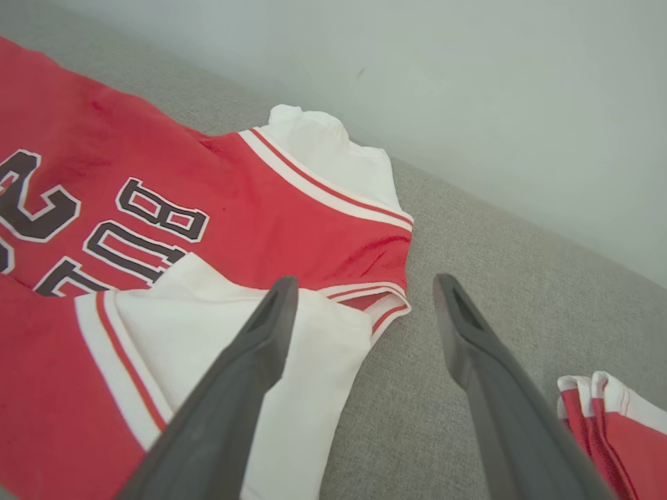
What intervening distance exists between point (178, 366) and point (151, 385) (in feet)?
0.045

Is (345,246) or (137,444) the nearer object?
(137,444)

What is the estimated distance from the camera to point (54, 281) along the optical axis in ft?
0.670

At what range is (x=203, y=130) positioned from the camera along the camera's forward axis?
31.1cm

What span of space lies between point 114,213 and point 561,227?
0.503m

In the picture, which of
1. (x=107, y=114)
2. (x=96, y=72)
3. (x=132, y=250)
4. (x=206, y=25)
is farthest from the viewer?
(x=206, y=25)

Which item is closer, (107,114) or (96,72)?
(107,114)

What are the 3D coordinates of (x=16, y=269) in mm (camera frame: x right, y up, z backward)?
(-175, -11, -206)

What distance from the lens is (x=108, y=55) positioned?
1.205 ft

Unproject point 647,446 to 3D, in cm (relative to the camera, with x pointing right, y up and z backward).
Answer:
(16.3, -10.2, -14.7)

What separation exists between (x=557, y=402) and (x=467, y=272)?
108 millimetres

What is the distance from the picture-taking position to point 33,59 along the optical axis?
0.299 meters

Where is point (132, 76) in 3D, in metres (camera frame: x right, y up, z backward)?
(-0.184, 0.159, -0.347)

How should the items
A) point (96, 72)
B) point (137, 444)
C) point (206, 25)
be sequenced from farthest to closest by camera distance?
point (206, 25) > point (96, 72) > point (137, 444)

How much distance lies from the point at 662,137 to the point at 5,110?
23.29 inches

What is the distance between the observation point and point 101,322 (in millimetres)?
177

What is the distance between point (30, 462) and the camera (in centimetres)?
14.7

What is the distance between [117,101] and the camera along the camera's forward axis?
0.284 meters

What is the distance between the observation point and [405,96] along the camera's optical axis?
44.1 centimetres

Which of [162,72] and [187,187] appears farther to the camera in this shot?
[162,72]

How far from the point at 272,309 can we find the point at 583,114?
0.426 metres

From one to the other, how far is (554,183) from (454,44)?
20.9 cm

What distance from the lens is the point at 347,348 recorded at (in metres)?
0.186
